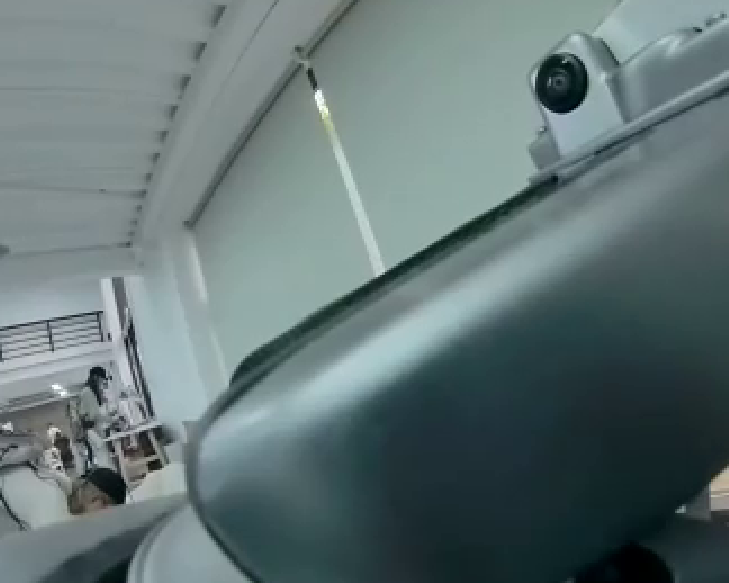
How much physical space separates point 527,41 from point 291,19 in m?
1.080

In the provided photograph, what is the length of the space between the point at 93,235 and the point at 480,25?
11.512 feet

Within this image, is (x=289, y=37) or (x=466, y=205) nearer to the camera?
(x=466, y=205)

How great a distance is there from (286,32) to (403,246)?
120.2cm

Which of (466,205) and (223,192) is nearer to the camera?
(466,205)

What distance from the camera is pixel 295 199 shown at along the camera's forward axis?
168.8cm

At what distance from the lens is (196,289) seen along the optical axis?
8.702 feet

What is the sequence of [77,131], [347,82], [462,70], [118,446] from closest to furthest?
1. [462,70]
2. [347,82]
3. [77,131]
4. [118,446]

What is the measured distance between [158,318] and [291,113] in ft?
8.245

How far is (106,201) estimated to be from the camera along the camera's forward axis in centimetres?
241.1

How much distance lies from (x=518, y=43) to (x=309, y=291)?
4.412 feet

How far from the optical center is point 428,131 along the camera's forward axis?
1158 mm

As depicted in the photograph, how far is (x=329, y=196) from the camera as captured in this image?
4.992 feet

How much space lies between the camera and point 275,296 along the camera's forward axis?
191.2 cm

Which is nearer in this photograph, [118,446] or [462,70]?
[462,70]

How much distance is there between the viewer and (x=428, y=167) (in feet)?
3.845

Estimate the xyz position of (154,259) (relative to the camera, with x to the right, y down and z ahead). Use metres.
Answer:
(-2.000, -0.331, 2.929)

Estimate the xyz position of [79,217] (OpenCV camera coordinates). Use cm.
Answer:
(-246.9, -70.1, 242.6)

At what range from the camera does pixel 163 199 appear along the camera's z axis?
2.374 metres

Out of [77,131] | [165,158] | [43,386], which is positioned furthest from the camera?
[43,386]

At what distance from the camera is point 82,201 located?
226.0 cm

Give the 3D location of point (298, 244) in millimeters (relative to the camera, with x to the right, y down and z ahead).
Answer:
(-338, -245, 1713)

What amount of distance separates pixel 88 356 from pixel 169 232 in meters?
4.311
